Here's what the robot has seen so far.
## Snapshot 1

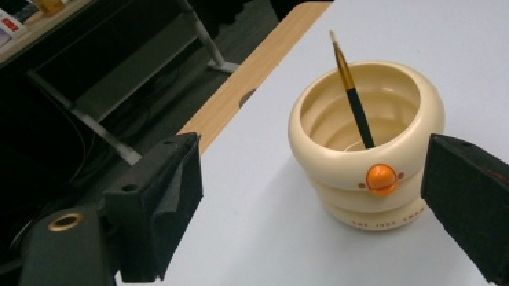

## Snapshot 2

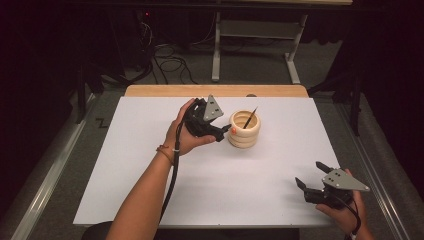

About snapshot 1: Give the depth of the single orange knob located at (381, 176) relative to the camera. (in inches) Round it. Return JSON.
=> {"value_in": 7}
